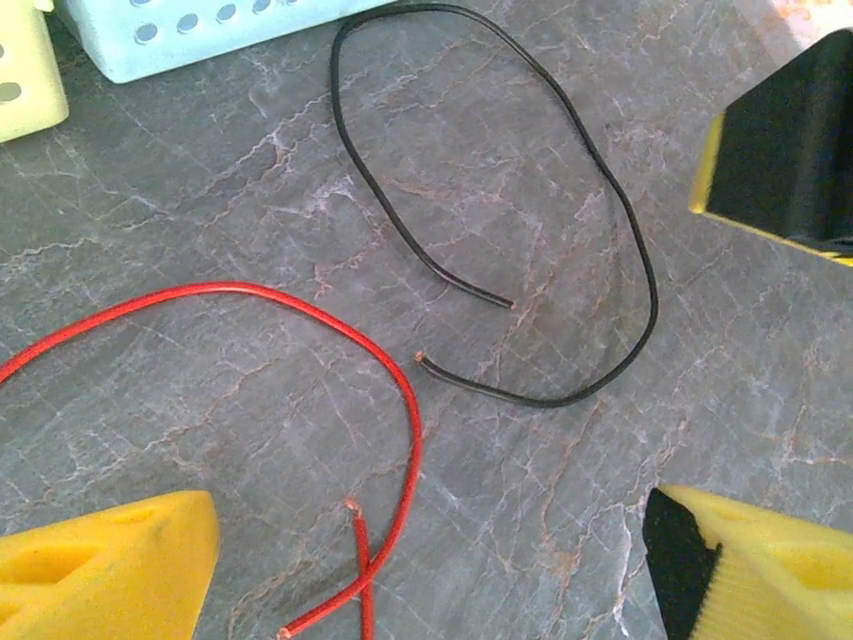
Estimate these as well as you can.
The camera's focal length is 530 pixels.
- The light blue plastic basket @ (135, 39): how far in front of the fingers, along the direction the hand points? In centimeters, please. A rough figure will do.
= 12
- Relative to the hand, does the light blue plastic basket fall on the left or right?
= left
- Tell me whether the light blue plastic basket is above or below the gripper axis in the wrist view, and how far. In centimeters, please. A rough figure will do. Use signs: + is down.
= -8
